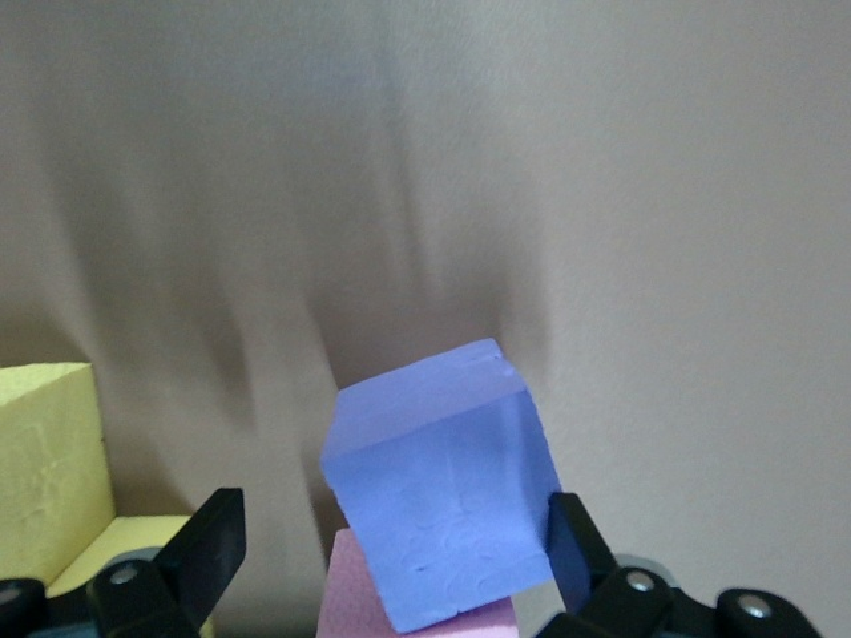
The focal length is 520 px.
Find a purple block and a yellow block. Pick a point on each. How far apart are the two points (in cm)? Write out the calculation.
Purple block: pixel (439, 468), depth ~ 13.7 cm
Yellow block: pixel (57, 505), depth ~ 16.5 cm
Difference across the image ~ 12.4 cm
Depth difference = 16.5 - 13.7 = 2.8 cm
Total distance = sqrt(difference across the image**2 + depth difference**2) = sqrt(12.4**2 + 2.8**2) = 12.7 cm
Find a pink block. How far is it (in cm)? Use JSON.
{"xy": [353, 612], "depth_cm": 15.6}
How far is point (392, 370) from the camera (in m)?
0.189
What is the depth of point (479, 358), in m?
0.171
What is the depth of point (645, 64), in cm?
17.1
